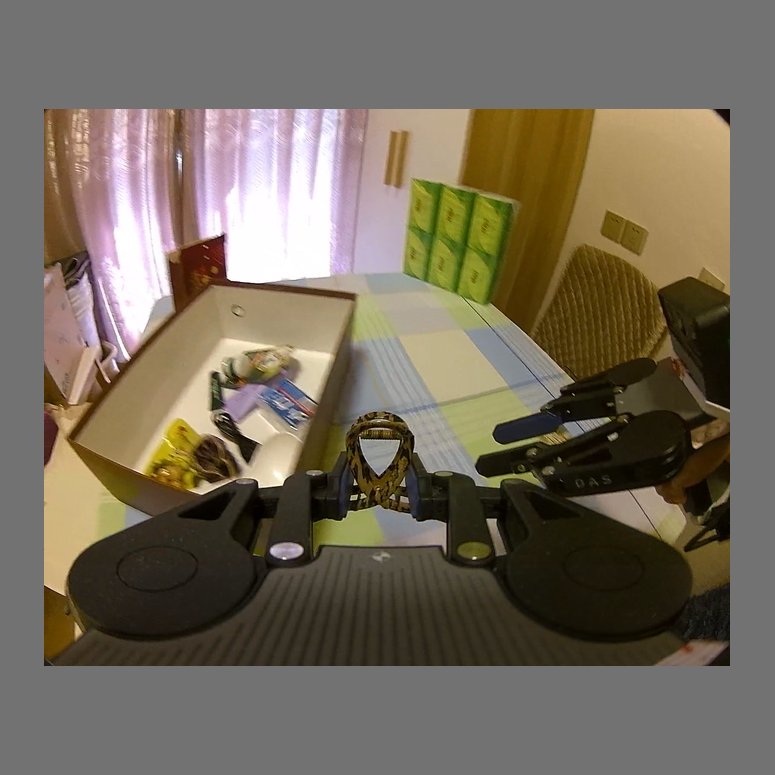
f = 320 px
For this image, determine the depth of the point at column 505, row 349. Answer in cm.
About 60.3 centimeters.
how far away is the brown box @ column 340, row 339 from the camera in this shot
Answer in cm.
About 37.1 centimeters.
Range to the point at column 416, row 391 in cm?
About 48.7 centimeters.
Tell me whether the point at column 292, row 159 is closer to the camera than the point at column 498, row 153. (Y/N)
N.
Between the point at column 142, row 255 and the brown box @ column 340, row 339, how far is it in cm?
About 137.6 centimeters.
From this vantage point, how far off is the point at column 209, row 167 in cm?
About 100.9 centimeters.
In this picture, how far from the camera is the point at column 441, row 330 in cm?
About 62.7 centimeters.
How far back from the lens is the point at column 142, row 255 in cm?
About 108.0 centimeters.
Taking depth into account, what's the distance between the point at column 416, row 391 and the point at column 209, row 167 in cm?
About 135.1 centimeters.
